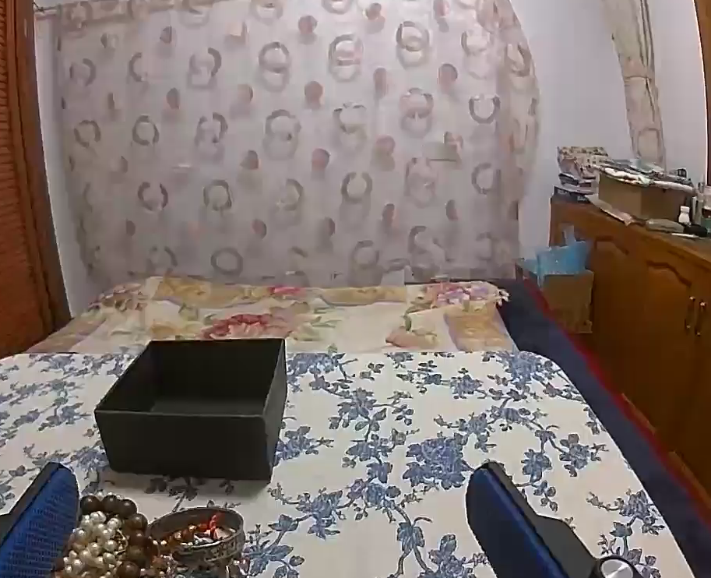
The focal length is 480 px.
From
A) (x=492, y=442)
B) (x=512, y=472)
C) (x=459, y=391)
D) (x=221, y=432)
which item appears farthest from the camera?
(x=459, y=391)

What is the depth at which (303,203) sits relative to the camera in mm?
2218

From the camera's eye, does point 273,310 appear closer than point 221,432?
No

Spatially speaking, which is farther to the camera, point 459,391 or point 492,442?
point 459,391

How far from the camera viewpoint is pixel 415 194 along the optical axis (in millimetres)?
2223

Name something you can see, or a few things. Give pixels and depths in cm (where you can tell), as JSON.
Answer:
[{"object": "floral cloth", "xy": [431, 510], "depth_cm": 29.4}, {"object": "open black box", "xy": [198, 409]}]

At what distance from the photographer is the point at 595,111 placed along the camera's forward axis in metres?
2.116

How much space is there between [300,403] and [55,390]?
0.269 metres

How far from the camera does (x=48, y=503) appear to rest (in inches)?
3.12

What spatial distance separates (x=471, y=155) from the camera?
2.160 m

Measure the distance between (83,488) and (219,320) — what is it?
3.620ft

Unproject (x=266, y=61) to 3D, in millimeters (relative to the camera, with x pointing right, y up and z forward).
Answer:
(-368, 1059, 2016)

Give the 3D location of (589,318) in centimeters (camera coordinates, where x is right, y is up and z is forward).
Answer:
(100.3, -10.1, 187.5)

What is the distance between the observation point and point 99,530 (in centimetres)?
22.8

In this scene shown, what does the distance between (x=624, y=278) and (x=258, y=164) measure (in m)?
1.641

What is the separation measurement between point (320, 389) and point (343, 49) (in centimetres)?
197.4

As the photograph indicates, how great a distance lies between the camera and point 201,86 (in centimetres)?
202.2

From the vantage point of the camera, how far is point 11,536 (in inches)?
2.52
